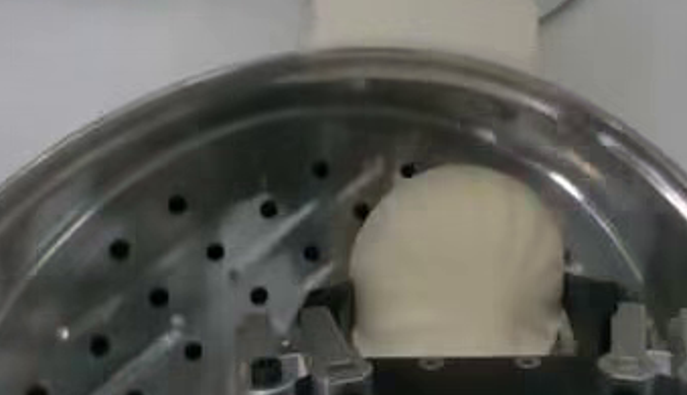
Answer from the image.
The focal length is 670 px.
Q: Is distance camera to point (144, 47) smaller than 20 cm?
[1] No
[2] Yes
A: [1] No
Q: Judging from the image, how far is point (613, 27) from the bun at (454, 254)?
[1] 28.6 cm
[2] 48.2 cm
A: [1] 28.6 cm
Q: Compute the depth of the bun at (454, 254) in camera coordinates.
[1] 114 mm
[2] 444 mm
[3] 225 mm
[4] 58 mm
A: [3] 225 mm
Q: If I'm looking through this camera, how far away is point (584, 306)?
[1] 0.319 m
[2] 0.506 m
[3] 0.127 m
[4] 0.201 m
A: [4] 0.201 m
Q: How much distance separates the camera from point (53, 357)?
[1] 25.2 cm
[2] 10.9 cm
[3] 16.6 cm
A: [1] 25.2 cm
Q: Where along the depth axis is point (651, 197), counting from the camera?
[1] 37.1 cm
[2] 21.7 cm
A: [2] 21.7 cm
